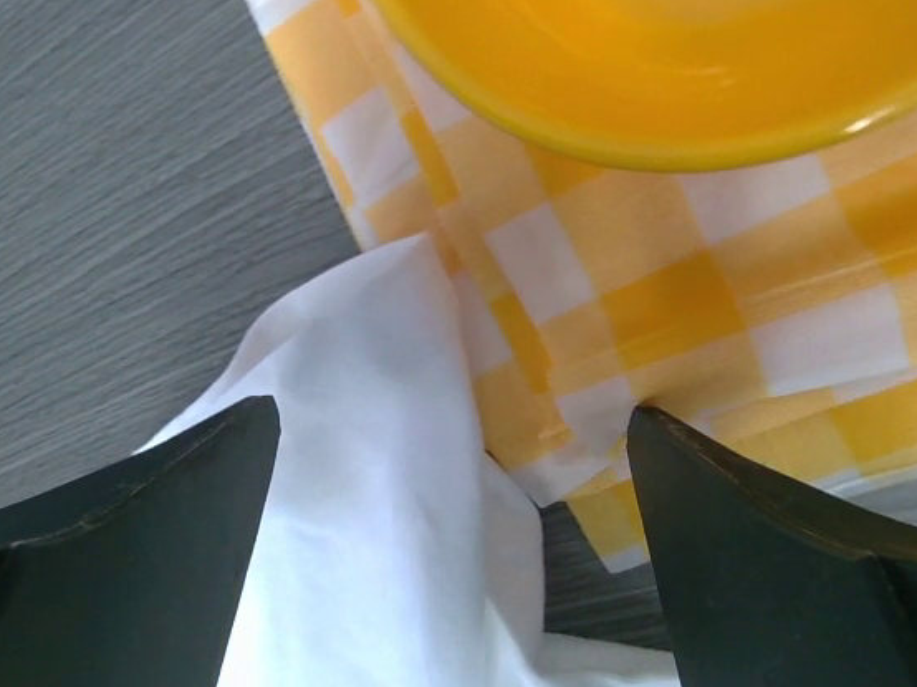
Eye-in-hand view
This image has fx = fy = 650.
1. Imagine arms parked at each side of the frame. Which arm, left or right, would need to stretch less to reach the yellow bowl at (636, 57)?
right
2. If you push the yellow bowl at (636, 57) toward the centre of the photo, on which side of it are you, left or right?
right
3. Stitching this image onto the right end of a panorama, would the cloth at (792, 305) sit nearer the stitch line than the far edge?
no
